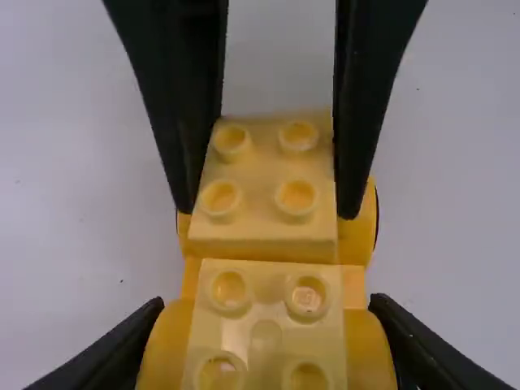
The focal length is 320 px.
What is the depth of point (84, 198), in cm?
12.6
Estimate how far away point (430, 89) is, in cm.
15.1
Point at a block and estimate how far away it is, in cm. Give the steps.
Position in the image: (268, 331)
Edge pixels: (192, 324), (343, 324)
Size in pixels = 343 - 192 = 151 px
True size ≈ 3.1 cm
Distance = focal length × true size / size in pixels = 320 × 3.1 / 151 = 6.6 cm
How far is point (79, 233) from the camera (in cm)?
11.9
